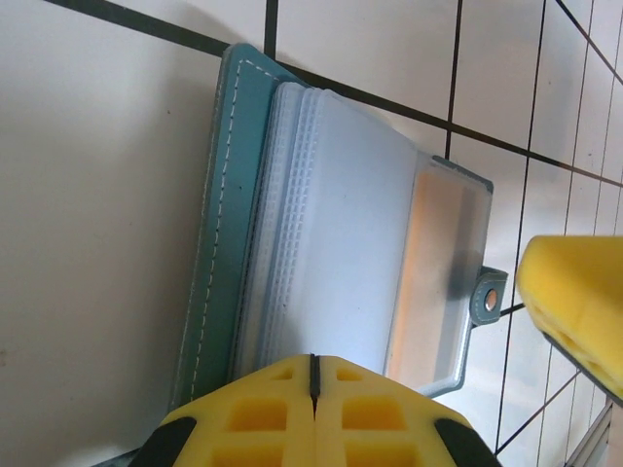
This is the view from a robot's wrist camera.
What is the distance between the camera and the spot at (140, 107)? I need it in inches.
3.3 inches
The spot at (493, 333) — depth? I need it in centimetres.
23.1 centimetres
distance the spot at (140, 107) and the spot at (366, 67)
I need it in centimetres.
7.9 centimetres
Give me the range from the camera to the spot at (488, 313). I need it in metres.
0.184 metres
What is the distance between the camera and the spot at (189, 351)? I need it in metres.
0.081 metres
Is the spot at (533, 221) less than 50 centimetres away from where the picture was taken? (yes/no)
yes
